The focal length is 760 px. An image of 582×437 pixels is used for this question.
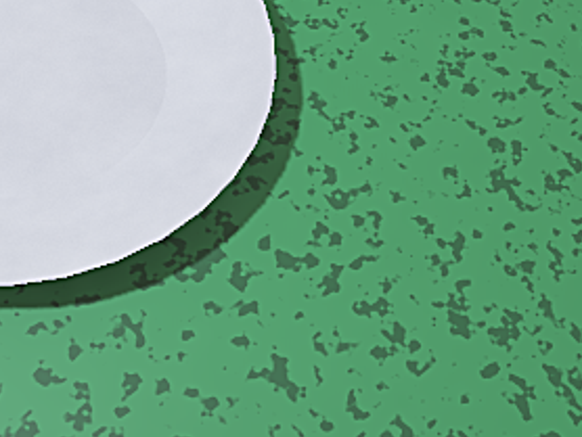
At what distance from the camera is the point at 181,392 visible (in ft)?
1.10

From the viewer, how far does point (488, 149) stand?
42.3 centimetres

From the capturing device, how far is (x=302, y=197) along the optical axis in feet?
1.29

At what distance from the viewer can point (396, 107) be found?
0.43 meters
